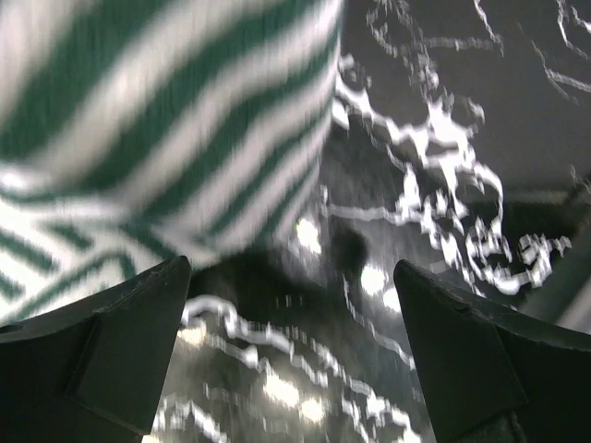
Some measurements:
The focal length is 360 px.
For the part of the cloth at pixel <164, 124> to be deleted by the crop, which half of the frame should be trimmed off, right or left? left
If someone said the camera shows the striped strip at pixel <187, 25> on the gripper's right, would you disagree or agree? disagree
